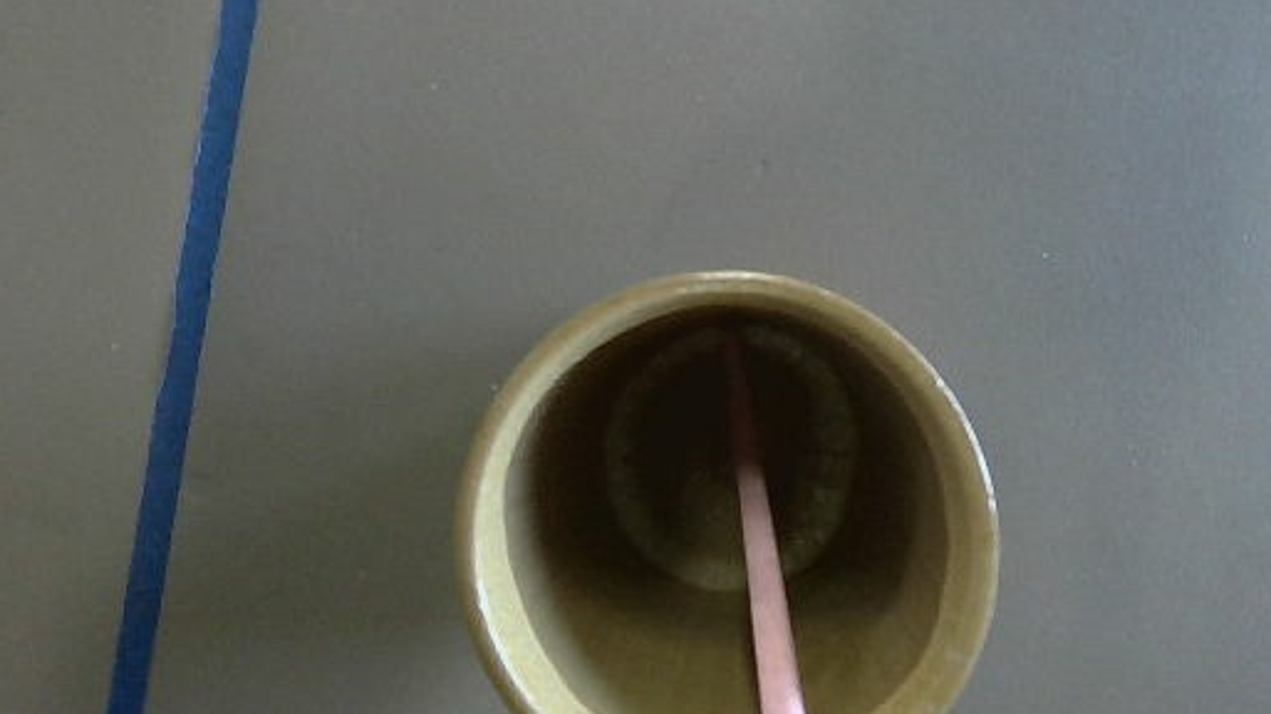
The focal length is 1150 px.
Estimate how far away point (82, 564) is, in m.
0.310
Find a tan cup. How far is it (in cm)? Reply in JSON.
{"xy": [600, 531], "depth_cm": 28.3}
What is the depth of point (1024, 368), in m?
0.299
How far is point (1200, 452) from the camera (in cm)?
29.7
